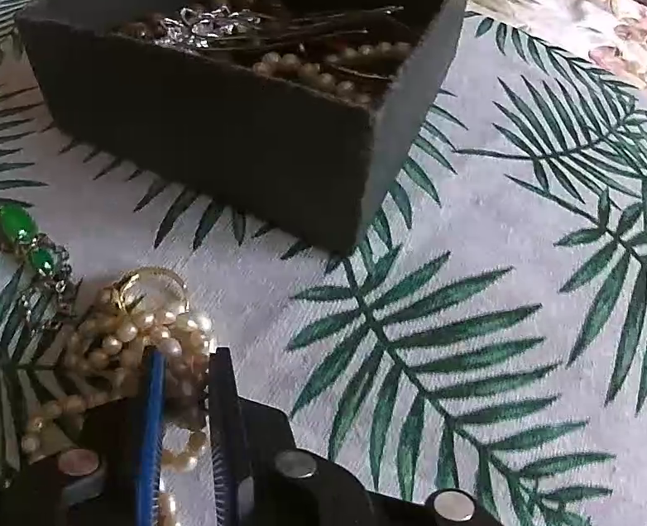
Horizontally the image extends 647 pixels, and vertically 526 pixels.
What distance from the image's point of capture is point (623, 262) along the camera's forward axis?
0.163 metres

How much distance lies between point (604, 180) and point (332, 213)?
0.125 metres

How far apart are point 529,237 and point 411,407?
7.4 cm

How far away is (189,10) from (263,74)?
115 mm

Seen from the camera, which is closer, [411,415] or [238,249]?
[411,415]

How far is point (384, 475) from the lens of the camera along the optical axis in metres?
0.121

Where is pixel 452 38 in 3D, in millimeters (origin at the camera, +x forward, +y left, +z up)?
(176, -53, 82)

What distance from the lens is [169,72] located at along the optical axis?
0.124 meters

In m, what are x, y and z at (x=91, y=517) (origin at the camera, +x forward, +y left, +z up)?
(0.065, 0.033, -0.040)

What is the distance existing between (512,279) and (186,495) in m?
0.114

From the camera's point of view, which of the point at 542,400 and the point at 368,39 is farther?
the point at 368,39

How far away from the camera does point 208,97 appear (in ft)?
0.411

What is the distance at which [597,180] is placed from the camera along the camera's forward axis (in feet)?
0.603

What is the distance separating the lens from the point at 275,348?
13.7 cm

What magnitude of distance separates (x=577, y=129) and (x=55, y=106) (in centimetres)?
21.5

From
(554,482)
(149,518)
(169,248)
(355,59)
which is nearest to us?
(149,518)

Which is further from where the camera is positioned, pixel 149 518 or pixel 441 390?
pixel 441 390

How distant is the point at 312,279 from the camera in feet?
0.492

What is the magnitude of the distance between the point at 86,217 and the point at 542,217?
0.521 ft

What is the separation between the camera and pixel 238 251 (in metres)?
0.154

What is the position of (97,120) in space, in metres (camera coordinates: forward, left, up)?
(0.158, 0.076, 0.050)

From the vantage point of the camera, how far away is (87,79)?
14.1 centimetres

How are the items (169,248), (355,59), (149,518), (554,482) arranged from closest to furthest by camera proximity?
(149,518) → (554,482) → (169,248) → (355,59)
